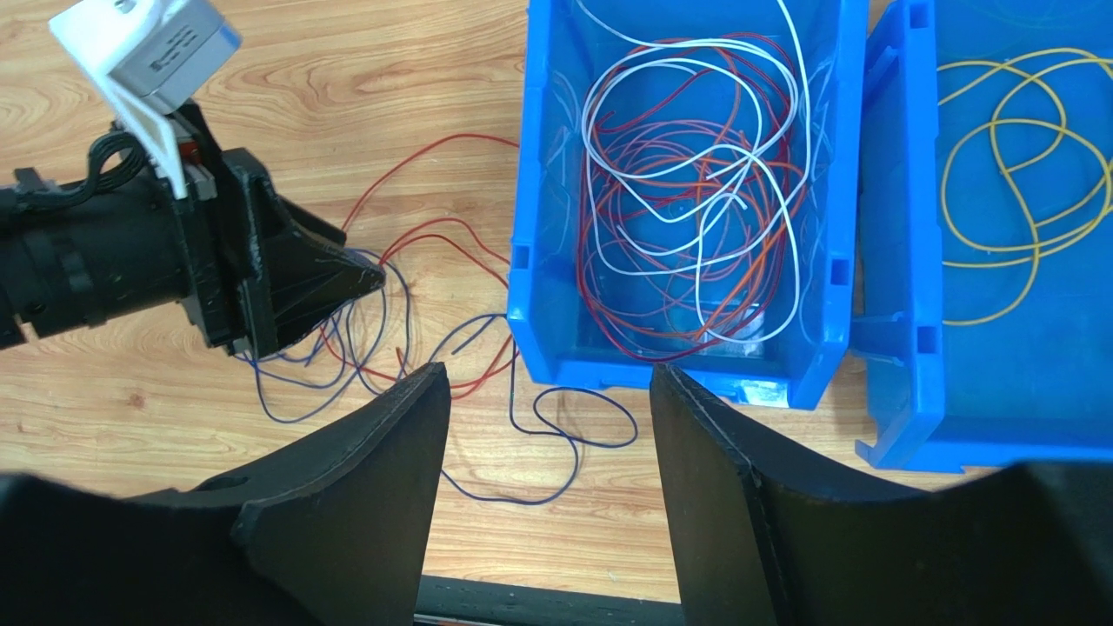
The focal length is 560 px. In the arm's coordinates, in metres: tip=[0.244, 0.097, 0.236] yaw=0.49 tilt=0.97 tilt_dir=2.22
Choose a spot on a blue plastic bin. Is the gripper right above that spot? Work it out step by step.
Blue plastic bin: at (778, 376)
Going straight down, the gripper lands at: (620, 360)
Offset right in the picture ≈ 0.083 m
Offset up in the picture ≈ -0.009 m
Picture right, in the arm's axes = (cos(yaw), sin(yaw)) = (cos(0.49), sin(0.49)) = (0.882, 0.471)
Picture up, in the arm's axes = (-sin(yaw), cos(yaw)) = (-0.471, 0.882)
Move = offset right · picture right + offset up · picture up = 0.083 · (0.882, 0.471) + (-0.009) · (-0.471, 0.882) = (0.077, 0.031) m
Target = tip + move = (0.244, 0.097) + (0.077, 0.031) = (0.321, 0.128) m
Length of the move = √(0.077² + 0.031²) = 0.083 m
Lined up (within 0.02 m)? 0.083 ≥ 0.02, so no
